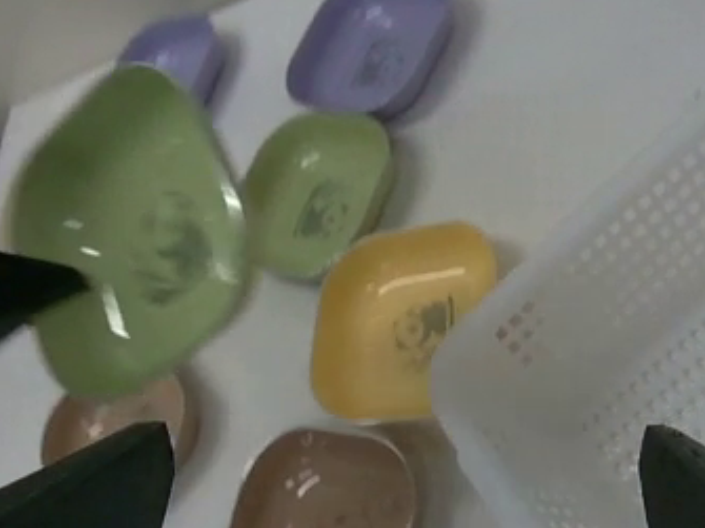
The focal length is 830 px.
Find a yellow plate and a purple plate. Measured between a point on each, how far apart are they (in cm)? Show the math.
Yellow plate: pixel (394, 295), depth ≈ 60.8 cm
Purple plate: pixel (365, 57), depth ≈ 72.8 cm
Offset across the image ≈ 21.9 cm
Depth offset = 72.8 - 60.8 = 12.0 cm
Straight-line distance = √(offset across the image² + depth offset²) = √(21.9² + 12.0²) = 25.0 cm
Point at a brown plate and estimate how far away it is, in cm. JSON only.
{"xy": [323, 520], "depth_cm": 57.1}
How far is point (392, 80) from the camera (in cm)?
70.0
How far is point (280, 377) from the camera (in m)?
0.640
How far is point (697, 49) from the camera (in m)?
0.567
